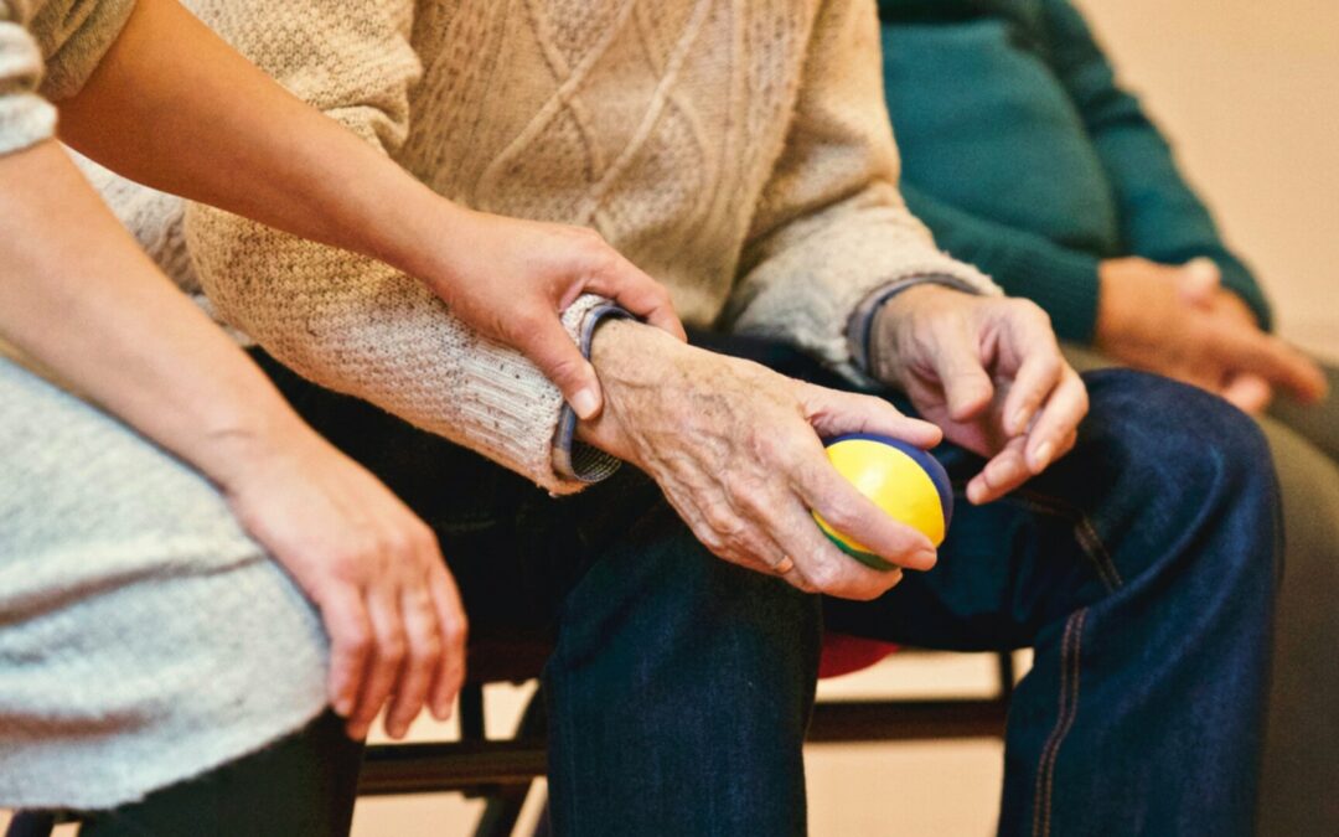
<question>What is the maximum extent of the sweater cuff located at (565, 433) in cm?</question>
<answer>9.0 cm</answer>
